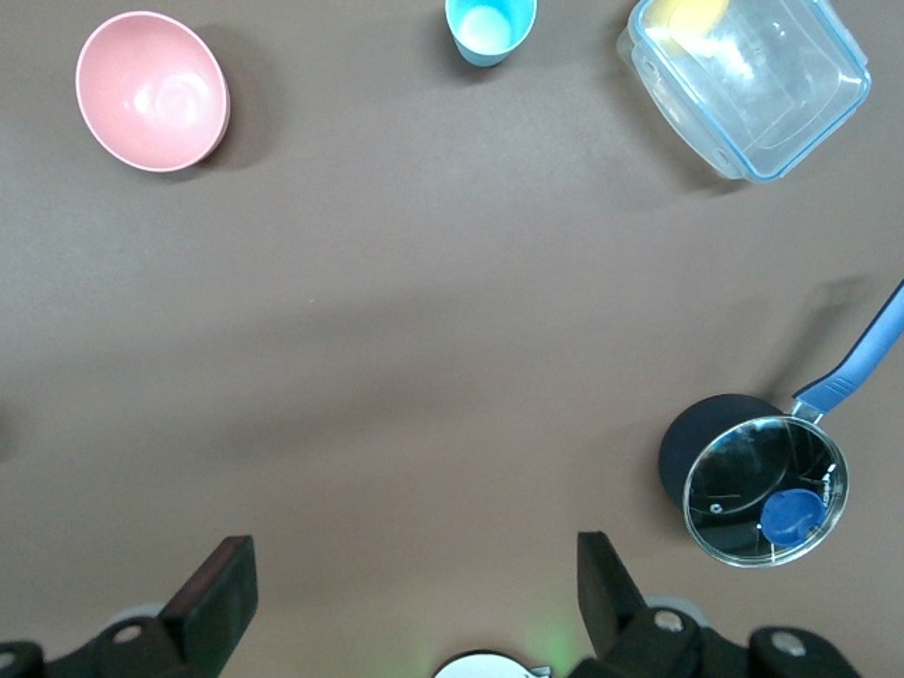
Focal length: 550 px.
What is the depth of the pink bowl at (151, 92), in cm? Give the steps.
Physical size ≈ 13.3 cm
Edge pixels: (87, 123), (215, 59)
Size in pixels = sqrt((215 - 87)^2 + (123 - 59)^2) = 143 px
Depth = focal length * physical size / size in pixels = 550 * 13.3 / 143 = 51.2 cm
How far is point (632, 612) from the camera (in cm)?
11.3
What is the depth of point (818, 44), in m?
0.50
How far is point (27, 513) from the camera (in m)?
0.64
